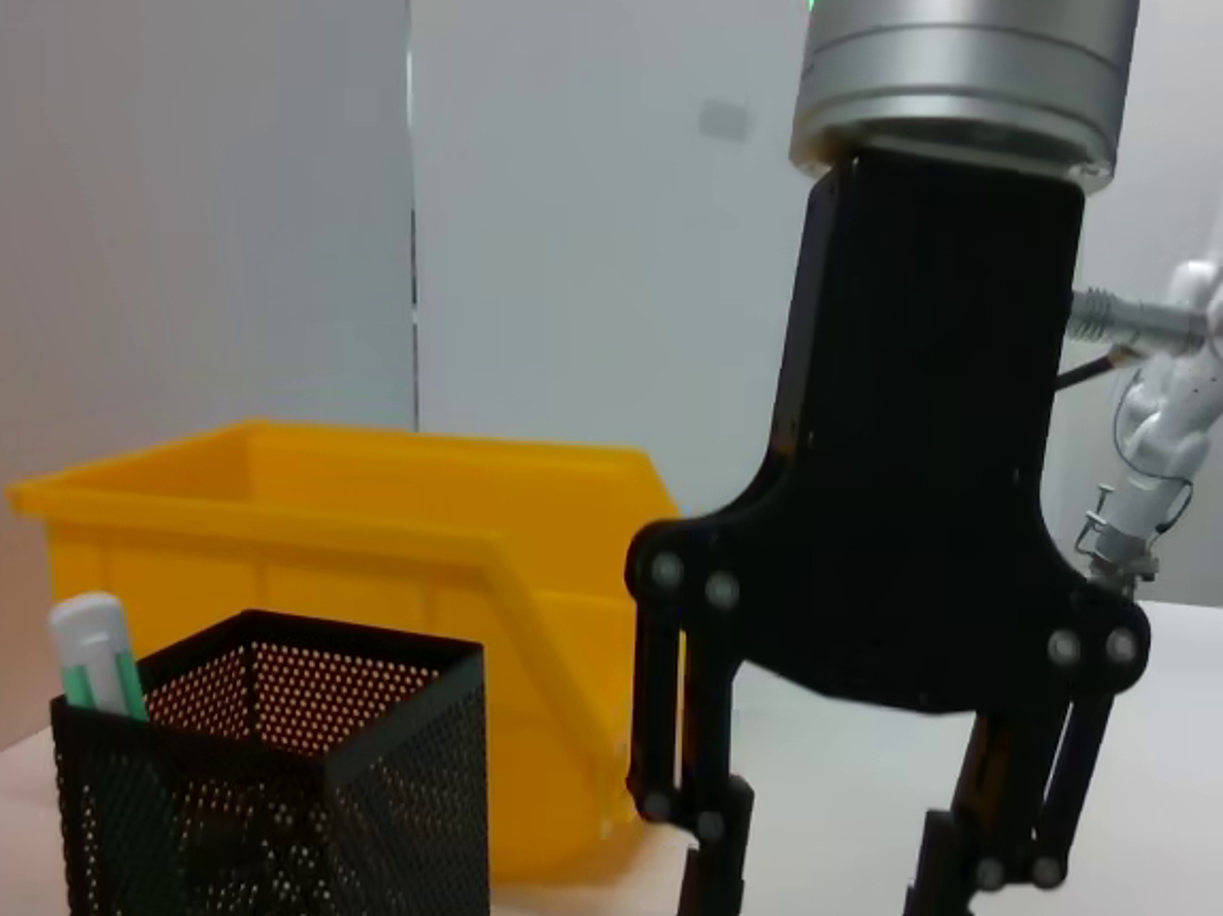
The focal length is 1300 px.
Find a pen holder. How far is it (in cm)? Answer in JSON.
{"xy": [288, 833], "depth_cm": 26.2}
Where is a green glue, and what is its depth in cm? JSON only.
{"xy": [101, 659], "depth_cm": 27.9}
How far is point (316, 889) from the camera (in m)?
0.263
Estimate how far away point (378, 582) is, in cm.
40.1
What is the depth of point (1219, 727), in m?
0.546
